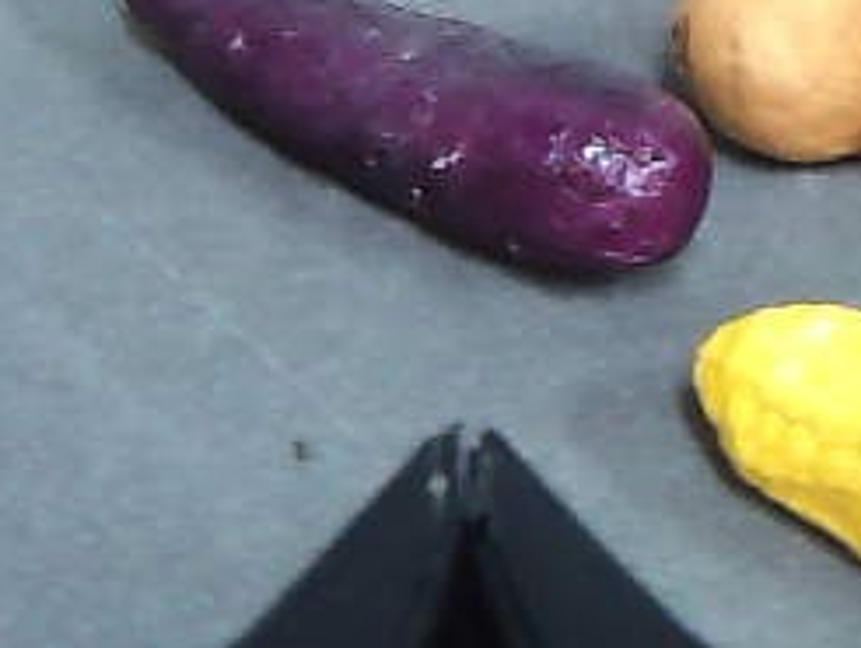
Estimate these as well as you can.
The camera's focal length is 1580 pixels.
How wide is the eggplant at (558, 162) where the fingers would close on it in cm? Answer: 3.7
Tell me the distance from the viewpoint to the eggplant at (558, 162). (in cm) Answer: 28.9
